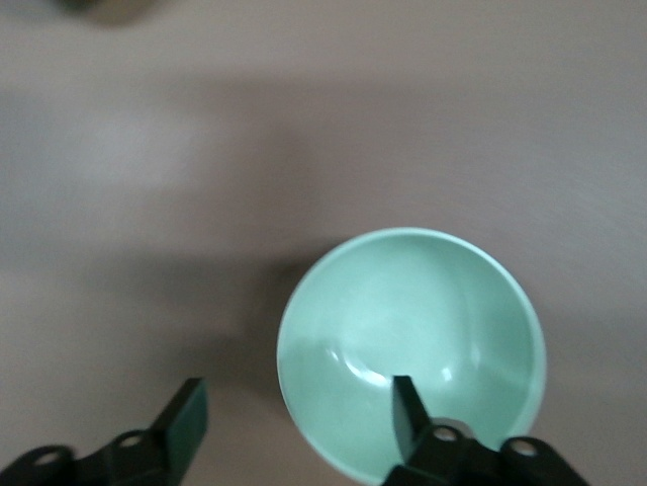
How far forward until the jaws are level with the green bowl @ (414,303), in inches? 2.8 inches
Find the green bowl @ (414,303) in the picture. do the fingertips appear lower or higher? lower
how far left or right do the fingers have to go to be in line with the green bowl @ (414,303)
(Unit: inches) right 2.5 inches
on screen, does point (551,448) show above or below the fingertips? below
